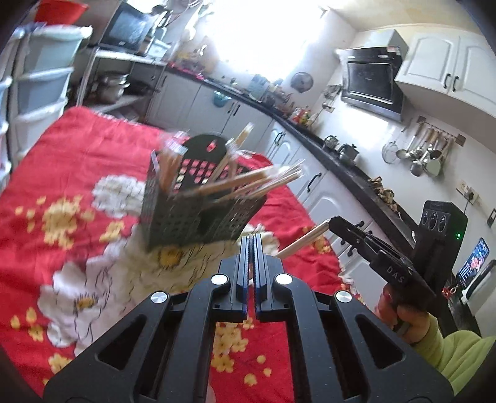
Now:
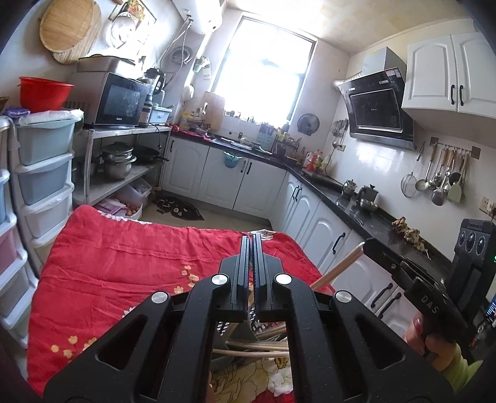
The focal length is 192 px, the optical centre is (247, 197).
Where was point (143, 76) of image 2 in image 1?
[150, 11]
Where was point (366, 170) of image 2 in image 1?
[351, 130]
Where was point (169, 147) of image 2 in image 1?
[161, 81]
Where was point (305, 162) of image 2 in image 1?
[292, 115]
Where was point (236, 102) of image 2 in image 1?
[234, 49]
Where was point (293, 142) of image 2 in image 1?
[284, 95]
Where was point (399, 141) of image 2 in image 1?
[387, 112]
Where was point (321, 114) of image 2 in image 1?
[316, 76]
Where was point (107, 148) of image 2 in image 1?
[103, 73]
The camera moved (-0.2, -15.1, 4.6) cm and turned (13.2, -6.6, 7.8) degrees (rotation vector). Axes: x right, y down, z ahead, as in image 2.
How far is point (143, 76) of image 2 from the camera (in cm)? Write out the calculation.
Same point in image 1: (150, 11)
Lens distortion: too large to triangulate
Depth ≈ 102.6 cm
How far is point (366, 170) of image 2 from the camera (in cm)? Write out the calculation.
Same point in image 1: (351, 130)
Lens distortion: too large to triangulate
Depth ≈ 149.3 cm
